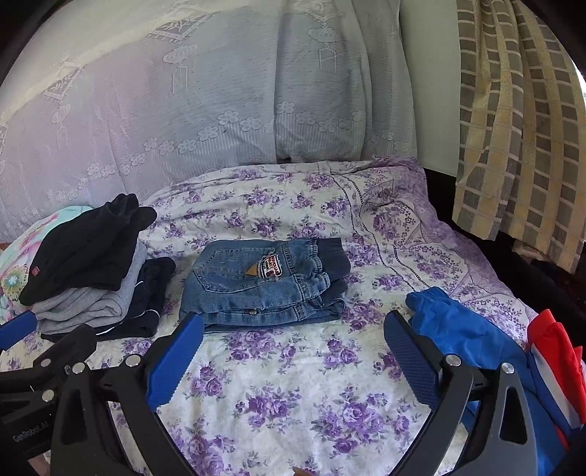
Where in the image can you see a purple-flowered sheet?
Answer: x=293, y=395
